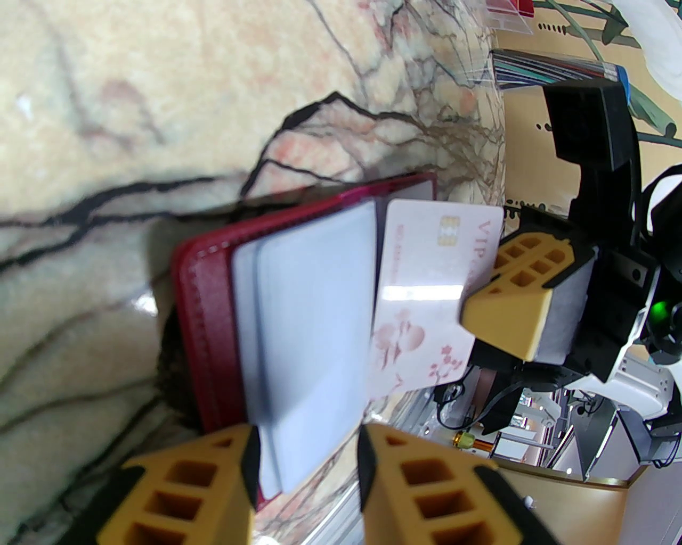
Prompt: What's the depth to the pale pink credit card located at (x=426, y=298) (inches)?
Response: The depth is 5.3 in.

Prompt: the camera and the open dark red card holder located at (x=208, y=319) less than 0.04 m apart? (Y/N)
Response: N.

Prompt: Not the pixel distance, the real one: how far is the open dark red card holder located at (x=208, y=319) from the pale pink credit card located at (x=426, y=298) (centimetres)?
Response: Approximately 9.2 cm.

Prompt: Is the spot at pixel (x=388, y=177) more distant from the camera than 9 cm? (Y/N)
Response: Y.

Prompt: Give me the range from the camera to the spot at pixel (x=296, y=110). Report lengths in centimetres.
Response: Around 9.2 cm.

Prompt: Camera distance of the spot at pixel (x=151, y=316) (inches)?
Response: Somewhere near 2.7 in.

